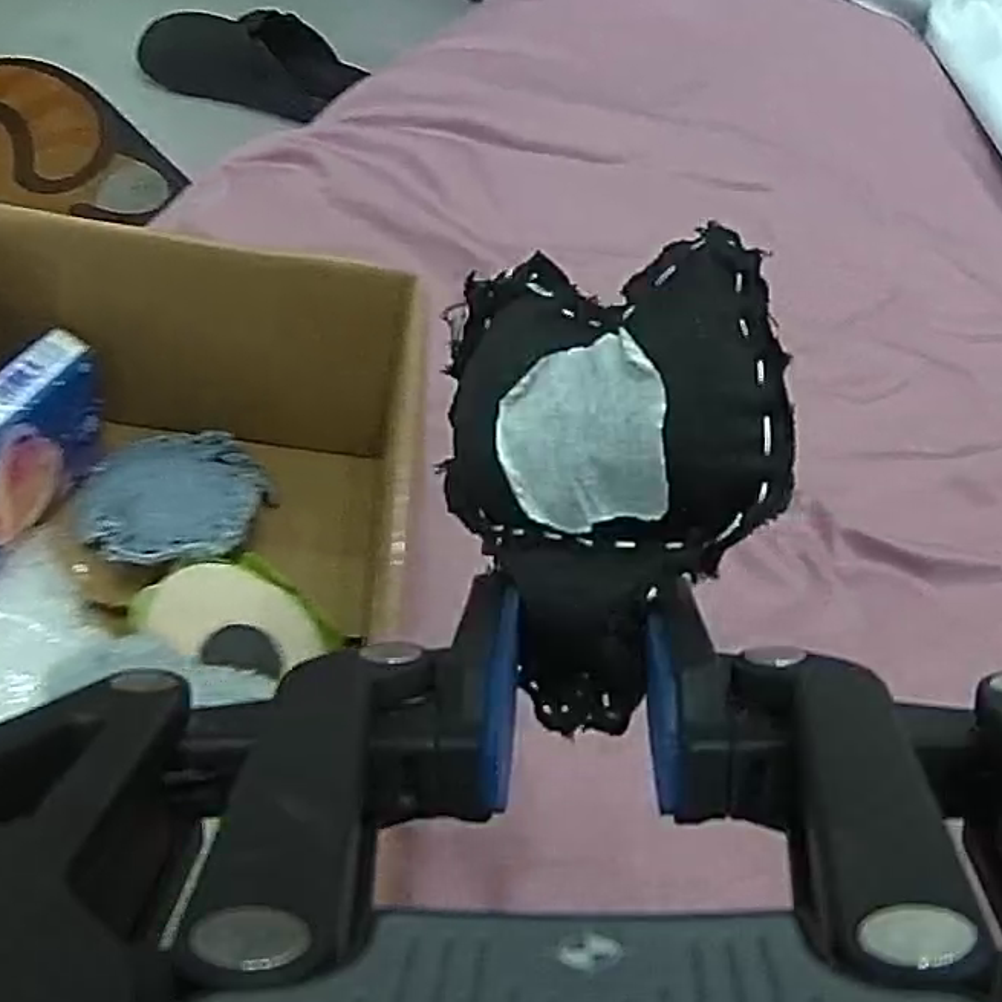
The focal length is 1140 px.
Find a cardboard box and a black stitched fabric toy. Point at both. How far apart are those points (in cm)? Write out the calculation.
Cardboard box: at (279, 308), depth ~ 32.2 cm
Black stitched fabric toy: at (623, 422), depth ~ 14.6 cm
Difference across the image ~ 9.5 cm
Depth difference = 32.2 - 14.6 = 17.6 cm
Total distance = sqrt(difference across the image**2 + depth difference**2) = sqrt(9.5**2 + 17.6**2) = 20.0 cm
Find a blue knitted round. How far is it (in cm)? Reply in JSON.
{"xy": [172, 507], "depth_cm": 32.0}
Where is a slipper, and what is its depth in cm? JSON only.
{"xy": [263, 63], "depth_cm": 115.8}
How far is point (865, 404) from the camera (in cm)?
44.5
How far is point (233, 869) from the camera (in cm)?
6.6
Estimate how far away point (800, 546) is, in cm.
38.8
